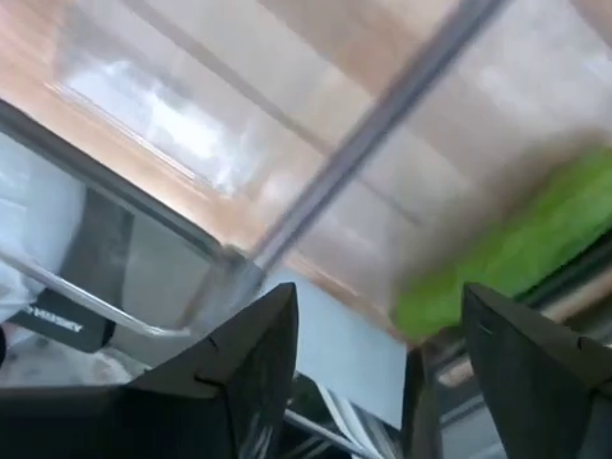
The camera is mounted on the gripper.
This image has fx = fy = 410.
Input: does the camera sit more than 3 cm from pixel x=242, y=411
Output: yes
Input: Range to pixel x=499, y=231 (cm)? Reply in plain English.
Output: It's 24 cm away.
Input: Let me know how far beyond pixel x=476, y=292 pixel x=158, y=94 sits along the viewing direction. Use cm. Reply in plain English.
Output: Roughly 15 cm.
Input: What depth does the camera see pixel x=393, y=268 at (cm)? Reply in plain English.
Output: Around 28 cm.
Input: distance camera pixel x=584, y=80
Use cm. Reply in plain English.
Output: 19 cm.
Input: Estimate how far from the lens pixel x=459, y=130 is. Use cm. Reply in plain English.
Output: Roughly 22 cm from the viewpoint.
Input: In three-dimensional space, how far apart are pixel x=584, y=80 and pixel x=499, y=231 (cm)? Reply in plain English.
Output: About 9 cm.
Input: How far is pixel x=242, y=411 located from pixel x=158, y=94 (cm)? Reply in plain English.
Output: The distance is about 22 cm.
